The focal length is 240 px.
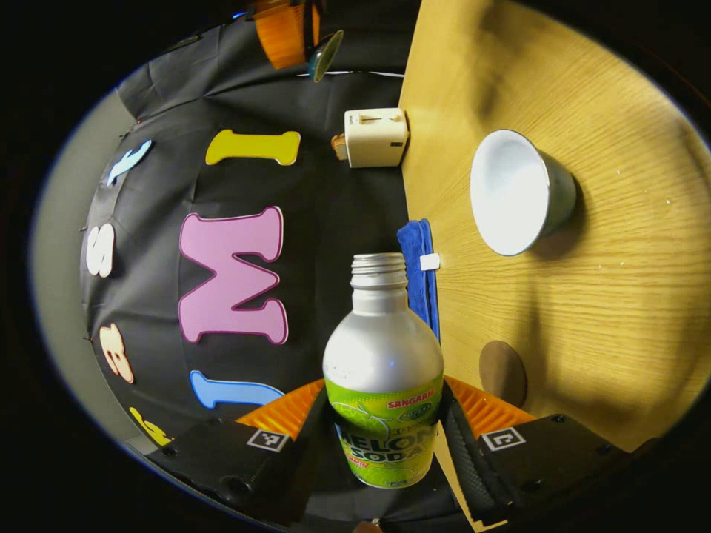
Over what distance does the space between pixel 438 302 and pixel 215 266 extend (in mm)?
555

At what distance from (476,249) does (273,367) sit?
1.812ft

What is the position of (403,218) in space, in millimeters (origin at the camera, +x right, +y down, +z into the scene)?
(132, -156, 643)

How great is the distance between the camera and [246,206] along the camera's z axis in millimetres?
593

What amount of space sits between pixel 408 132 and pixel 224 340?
0.774 meters

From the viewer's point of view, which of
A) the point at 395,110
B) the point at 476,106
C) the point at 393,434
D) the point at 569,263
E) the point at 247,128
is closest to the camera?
the point at 393,434

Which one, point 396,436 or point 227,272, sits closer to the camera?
point 396,436

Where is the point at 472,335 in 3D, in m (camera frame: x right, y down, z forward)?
(0.159, 0.110, 0.287)

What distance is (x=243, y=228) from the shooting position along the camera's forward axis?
1.901ft

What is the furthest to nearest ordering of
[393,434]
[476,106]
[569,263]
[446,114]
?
[446,114] → [476,106] → [569,263] → [393,434]

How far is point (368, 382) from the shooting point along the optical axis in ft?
0.299

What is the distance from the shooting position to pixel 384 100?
60.4cm

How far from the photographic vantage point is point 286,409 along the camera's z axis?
0.302ft

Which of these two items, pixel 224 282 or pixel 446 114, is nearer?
pixel 446 114

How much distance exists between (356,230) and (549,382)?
565mm

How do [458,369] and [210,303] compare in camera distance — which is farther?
[210,303]

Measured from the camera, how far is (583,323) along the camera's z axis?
0.325ft

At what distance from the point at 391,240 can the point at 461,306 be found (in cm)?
34.7

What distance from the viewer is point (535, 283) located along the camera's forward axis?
0.156 meters

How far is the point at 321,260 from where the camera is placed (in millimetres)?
597

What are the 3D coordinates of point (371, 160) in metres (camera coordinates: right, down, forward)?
(0.036, -0.341, 0.608)

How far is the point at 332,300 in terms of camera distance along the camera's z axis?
22.98 inches

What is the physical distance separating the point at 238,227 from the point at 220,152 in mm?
337
